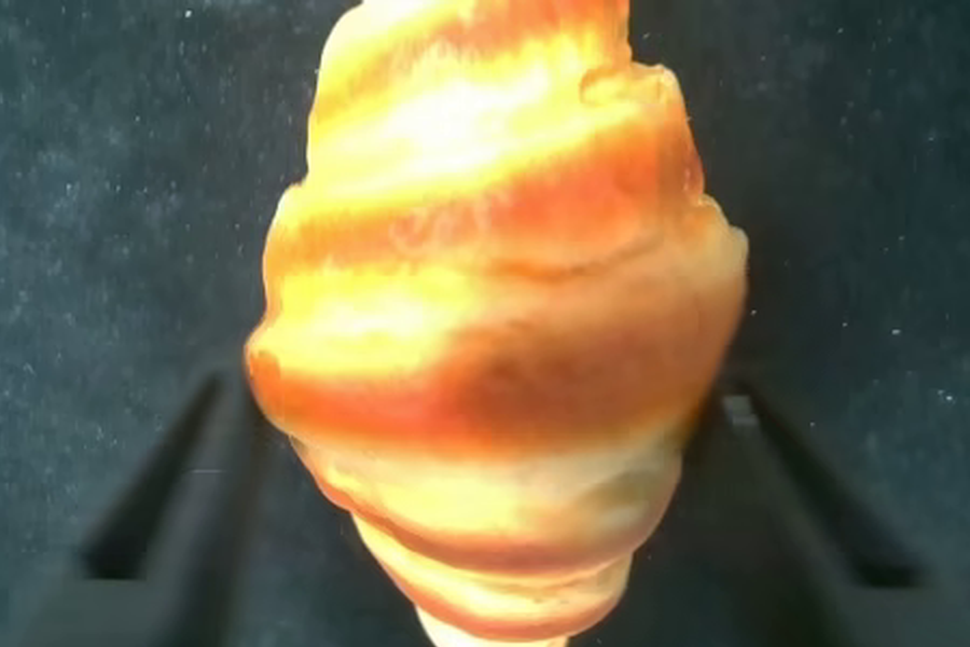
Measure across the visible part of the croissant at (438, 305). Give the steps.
True size ≈ 6.8 cm
Opposite edges: (264, 253), (710, 388)
Size in the image = √((710 − 264)² + (388 − 253)²) = 466 px
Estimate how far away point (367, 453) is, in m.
0.099
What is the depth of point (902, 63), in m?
0.112
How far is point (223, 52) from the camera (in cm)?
11.1
